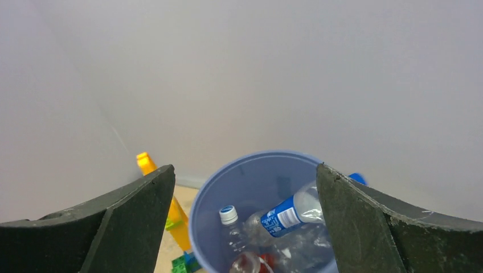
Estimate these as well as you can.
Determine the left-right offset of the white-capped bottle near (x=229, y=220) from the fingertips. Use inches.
left 1.1
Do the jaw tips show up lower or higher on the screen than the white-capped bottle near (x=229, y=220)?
higher
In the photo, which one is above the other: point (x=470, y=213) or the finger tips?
the finger tips
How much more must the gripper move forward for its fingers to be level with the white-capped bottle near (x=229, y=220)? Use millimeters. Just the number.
119
